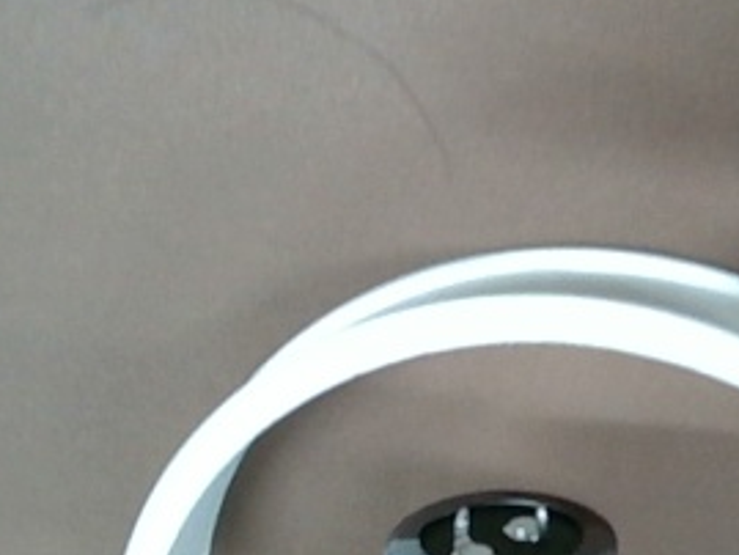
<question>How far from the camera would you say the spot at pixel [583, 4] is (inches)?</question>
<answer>Roughly 6.5 inches</answer>
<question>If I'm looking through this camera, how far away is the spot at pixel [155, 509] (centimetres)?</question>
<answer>Roughly 18.5 centimetres</answer>
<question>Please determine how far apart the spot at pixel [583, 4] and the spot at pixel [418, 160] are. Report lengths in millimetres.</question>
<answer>Roughly 37 millimetres</answer>
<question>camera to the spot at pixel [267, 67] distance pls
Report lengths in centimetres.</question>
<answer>Roughly 18.1 centimetres</answer>
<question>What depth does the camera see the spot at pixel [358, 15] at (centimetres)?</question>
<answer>Roughly 17.4 centimetres</answer>
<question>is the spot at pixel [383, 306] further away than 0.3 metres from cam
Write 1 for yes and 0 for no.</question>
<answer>0</answer>
